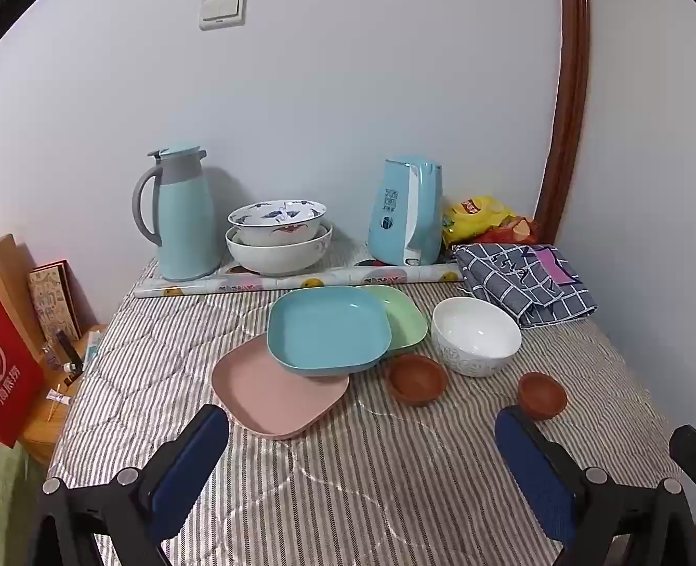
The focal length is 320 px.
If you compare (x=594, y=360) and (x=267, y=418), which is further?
(x=594, y=360)

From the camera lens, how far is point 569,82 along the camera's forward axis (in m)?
0.537

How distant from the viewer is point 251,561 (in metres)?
0.184

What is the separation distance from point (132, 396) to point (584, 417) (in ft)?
1.948

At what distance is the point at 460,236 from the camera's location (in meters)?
0.636

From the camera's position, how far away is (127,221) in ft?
1.957

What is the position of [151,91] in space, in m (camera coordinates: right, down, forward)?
(-0.402, -0.402, 0.476)

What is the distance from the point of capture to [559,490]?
54 millimetres

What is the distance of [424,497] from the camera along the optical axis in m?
0.246

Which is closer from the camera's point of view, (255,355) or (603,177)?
(255,355)

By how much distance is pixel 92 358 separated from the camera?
14.43 inches

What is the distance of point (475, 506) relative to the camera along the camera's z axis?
23.3 centimetres

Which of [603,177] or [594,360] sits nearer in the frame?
[594,360]

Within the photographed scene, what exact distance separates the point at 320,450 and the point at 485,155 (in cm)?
70.4

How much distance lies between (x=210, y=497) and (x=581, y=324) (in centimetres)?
64.9

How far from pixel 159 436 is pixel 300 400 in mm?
172

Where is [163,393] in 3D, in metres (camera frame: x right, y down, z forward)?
(-0.232, 0.130, 0.335)

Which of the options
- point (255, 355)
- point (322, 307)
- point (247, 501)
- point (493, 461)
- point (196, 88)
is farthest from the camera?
point (196, 88)

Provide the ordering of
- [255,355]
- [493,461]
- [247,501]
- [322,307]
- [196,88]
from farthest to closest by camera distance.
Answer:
[196,88] > [322,307] > [255,355] > [493,461] > [247,501]

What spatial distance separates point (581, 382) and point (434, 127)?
0.572 meters

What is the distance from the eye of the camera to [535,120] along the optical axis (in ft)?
2.072

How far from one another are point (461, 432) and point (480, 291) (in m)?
0.273

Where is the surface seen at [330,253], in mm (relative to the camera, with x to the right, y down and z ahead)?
(-36, -62, 658)
